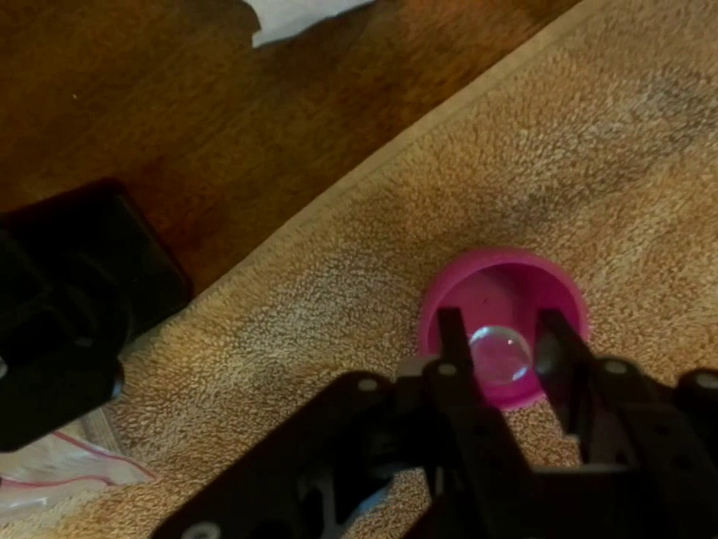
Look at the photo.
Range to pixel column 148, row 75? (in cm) 19.8 centimeters.
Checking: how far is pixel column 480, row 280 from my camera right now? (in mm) 200 millimeters.
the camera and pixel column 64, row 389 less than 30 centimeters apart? Yes.
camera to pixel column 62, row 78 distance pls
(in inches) 7.8 inches.
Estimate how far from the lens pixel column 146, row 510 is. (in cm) 25.3 centimeters.
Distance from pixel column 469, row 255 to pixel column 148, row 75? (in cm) 12.8 centimeters.
